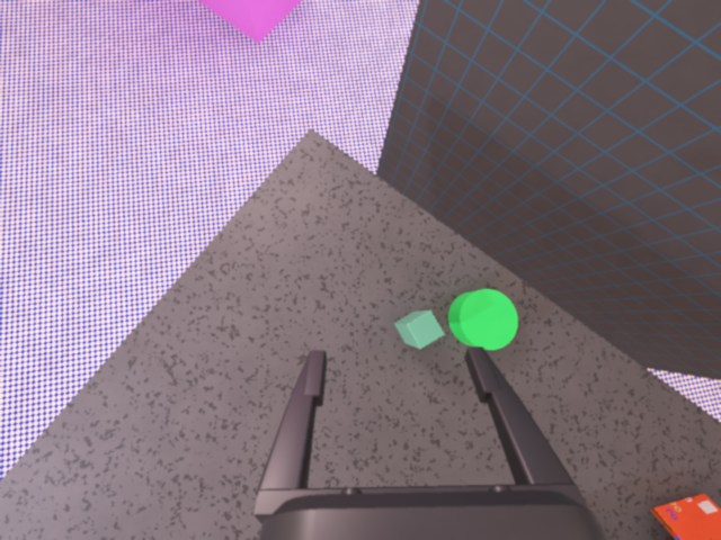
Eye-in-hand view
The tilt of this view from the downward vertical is 10°.
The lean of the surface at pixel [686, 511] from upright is 40°.
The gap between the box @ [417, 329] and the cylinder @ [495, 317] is 2.6 cm.
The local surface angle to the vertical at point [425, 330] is 90°.
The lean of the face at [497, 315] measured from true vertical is 90°.
